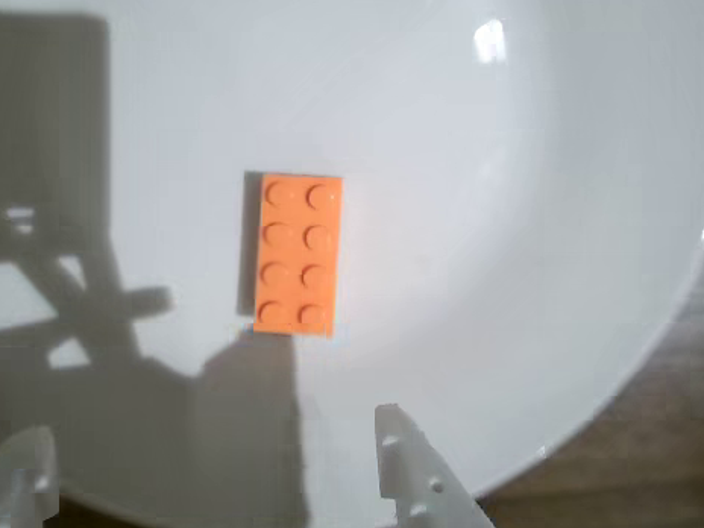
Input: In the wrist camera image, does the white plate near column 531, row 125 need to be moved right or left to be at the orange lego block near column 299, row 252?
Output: left
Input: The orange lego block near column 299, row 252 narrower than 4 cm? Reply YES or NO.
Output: YES
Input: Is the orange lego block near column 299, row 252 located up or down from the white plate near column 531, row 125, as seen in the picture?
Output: down
